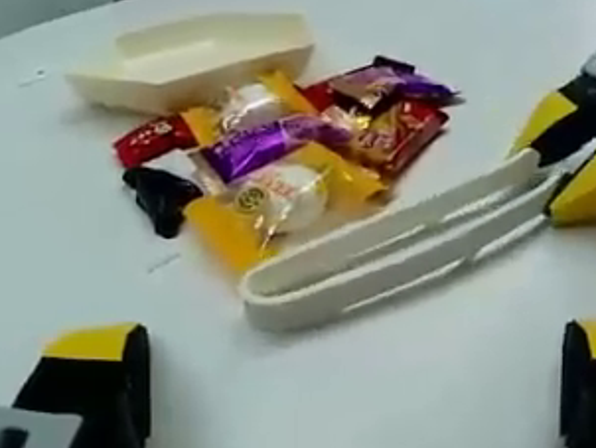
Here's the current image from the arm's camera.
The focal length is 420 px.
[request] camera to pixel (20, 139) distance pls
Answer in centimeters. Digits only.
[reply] 26.8
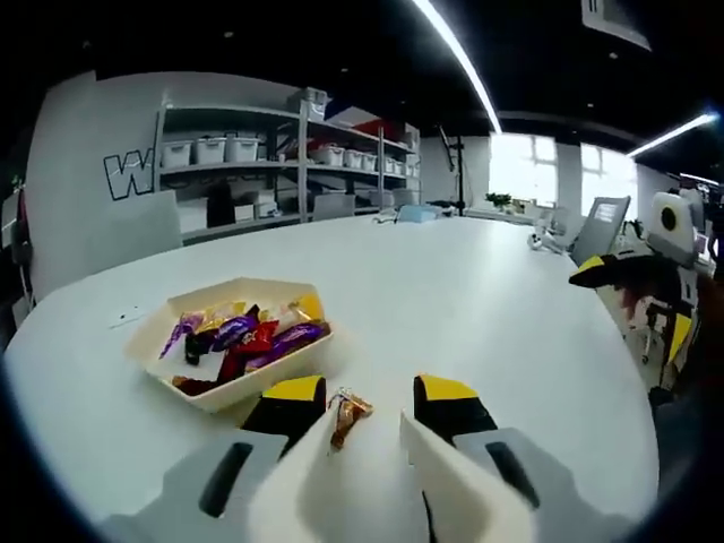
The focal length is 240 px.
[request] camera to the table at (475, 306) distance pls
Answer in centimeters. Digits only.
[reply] 28.2
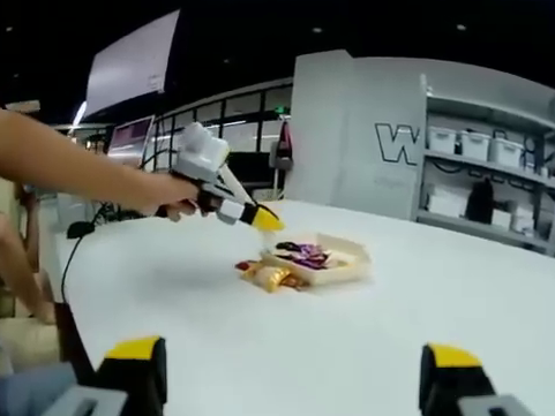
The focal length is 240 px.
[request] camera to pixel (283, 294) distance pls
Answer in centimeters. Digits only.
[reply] 32.8
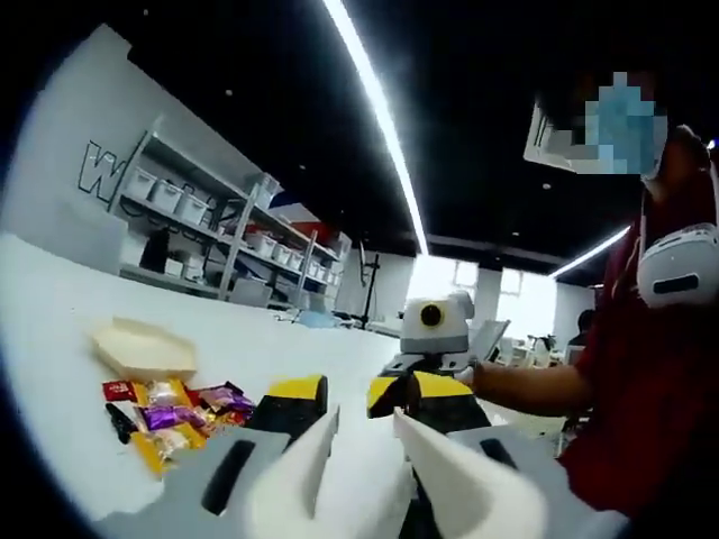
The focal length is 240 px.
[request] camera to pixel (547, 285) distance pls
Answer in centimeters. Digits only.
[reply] 479.5
